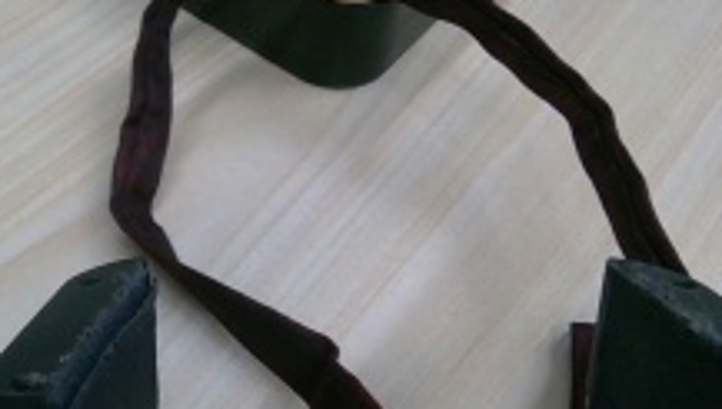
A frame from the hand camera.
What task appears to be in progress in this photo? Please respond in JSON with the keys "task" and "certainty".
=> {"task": "positioning a gripper around or near a dark fabric strap on a pale surface", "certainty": "moderate"}
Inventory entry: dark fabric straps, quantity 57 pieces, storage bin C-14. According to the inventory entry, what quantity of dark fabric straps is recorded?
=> 57 pieces
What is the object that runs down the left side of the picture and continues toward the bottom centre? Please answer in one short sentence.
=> It is a dark, narrow strip that looks like a fabric strap or band.
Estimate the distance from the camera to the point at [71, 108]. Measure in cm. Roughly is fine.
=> Roughly 19 centimeters.
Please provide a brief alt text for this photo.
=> Dark fabric strap between gripper fingers on a pale, streaked surface
